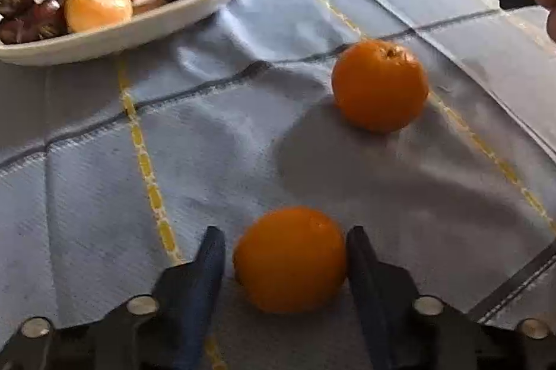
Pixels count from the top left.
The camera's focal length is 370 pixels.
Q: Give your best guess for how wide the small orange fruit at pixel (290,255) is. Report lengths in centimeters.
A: approximately 3.5 centimeters
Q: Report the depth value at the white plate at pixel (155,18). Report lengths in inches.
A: approximately 7.0 inches
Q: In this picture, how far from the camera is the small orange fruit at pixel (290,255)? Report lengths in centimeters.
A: approximately 10.3 centimeters
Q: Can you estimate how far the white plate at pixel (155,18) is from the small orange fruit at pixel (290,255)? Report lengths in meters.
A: approximately 0.143 meters
